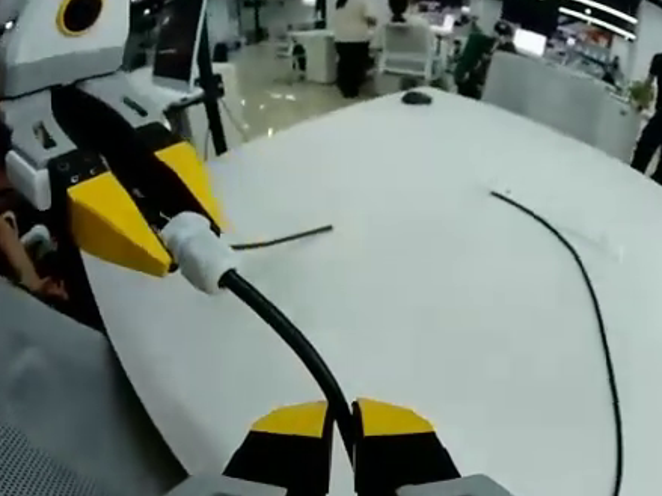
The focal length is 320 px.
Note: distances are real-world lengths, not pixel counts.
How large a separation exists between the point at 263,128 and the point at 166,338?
2823 mm

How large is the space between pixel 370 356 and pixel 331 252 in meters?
0.15

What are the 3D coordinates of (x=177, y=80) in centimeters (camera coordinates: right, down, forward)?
(-32.3, -35.2, 54.8)

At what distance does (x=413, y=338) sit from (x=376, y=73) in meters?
3.70

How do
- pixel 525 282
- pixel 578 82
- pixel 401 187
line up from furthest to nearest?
pixel 578 82, pixel 401 187, pixel 525 282

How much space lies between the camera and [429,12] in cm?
277.1

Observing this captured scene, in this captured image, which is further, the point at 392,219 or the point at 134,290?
the point at 392,219

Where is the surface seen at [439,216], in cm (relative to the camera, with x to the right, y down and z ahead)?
(16.2, -4.7, 45.7)

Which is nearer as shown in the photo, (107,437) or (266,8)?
(107,437)

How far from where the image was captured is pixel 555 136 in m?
0.78

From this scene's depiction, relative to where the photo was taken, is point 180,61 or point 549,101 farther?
point 549,101

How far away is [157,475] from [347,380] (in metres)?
0.20

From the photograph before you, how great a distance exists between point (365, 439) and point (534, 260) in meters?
0.41

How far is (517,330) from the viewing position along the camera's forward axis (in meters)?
0.30

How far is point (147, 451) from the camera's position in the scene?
21.2 centimetres

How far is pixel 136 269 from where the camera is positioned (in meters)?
0.10

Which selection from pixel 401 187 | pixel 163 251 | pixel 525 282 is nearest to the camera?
pixel 163 251

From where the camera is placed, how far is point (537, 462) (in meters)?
0.19

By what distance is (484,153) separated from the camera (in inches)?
25.01

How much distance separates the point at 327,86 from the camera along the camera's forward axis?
3.85m

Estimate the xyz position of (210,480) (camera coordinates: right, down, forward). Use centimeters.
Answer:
(-2.6, 5.0, 5.1)

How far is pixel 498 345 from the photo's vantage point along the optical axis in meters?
0.29

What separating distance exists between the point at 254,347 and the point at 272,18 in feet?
20.57
